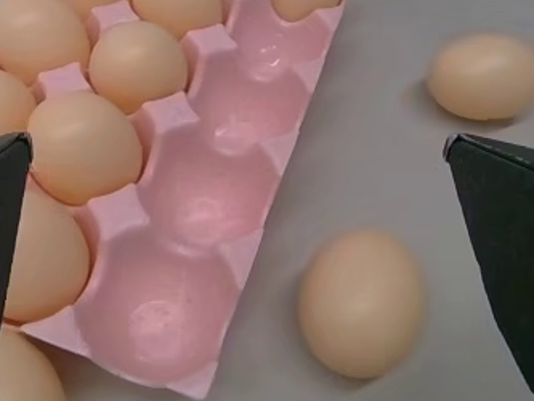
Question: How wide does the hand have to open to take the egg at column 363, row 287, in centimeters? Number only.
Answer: 3.8

